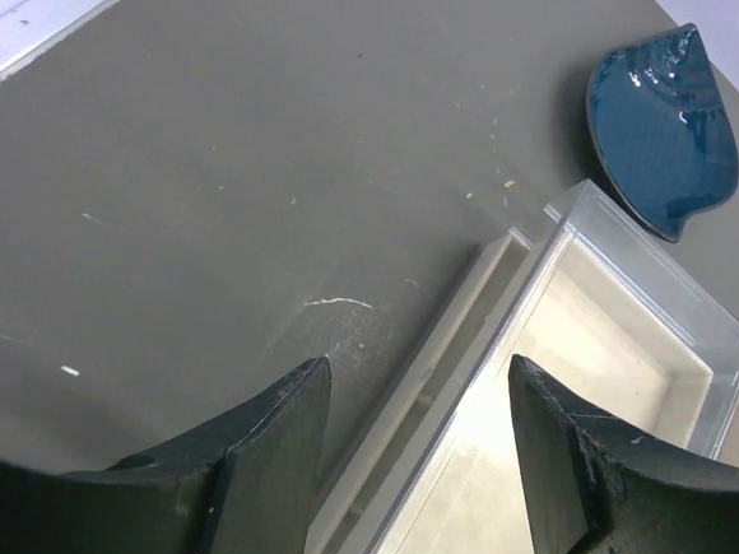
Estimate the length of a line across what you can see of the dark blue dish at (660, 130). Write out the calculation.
True span ≈ 14.4 cm
Edges: (631, 47), (692, 214)
Apparent span = √((692 − 631)² + (214 − 47)²) = 178 px
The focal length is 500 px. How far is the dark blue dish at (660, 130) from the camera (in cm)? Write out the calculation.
Distance from the camera = focal length × true span / apparent span = 500 × 14.4 / 178 = 40.4 cm
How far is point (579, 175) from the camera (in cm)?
38.7
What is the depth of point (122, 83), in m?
0.27
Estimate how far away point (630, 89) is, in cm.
40.1
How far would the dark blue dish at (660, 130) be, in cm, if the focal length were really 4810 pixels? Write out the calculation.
Distance from the camera = focal length × true span / apparent span = 4810 × 14.4 / 178 = 389.1 cm
